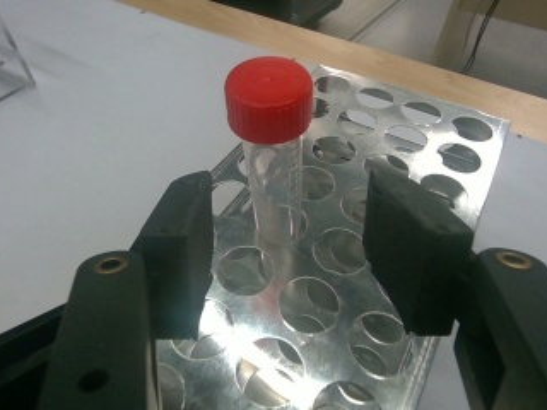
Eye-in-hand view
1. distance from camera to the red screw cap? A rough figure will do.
~8 centimetres
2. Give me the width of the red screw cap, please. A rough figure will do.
~2 centimetres
